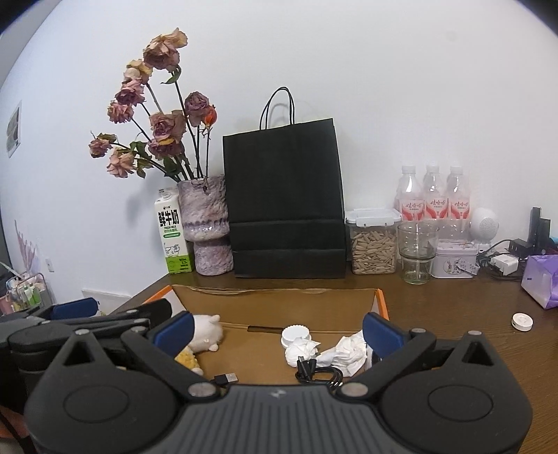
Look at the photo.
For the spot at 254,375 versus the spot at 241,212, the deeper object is the spot at 241,212.
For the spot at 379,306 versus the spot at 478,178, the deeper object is the spot at 478,178.
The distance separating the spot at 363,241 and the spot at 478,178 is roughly 36.7 cm.
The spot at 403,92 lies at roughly 48.3 cm from the camera.
